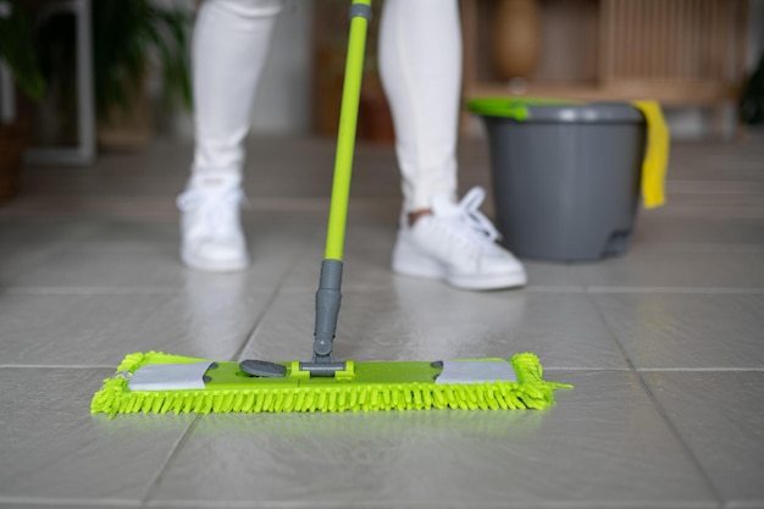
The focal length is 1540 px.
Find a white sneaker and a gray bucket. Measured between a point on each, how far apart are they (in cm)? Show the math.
White sneaker: pixel (457, 247), depth ~ 236.3 cm
Gray bucket: pixel (564, 176), depth ~ 254.0 cm
Gap in the image plane ~ 22.0 cm
Depth gap = 254.0 - 236.3 = 17.7 cm
Total distance = sqrt(gap in the image plane**2 + depth gap**2) = sqrt(22.0**2 + 17.7**2) = 28.2 cm
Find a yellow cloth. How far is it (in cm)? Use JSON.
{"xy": [654, 154], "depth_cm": 253.0}
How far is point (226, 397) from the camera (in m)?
1.81
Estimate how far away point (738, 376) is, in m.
1.93
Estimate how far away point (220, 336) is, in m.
2.10
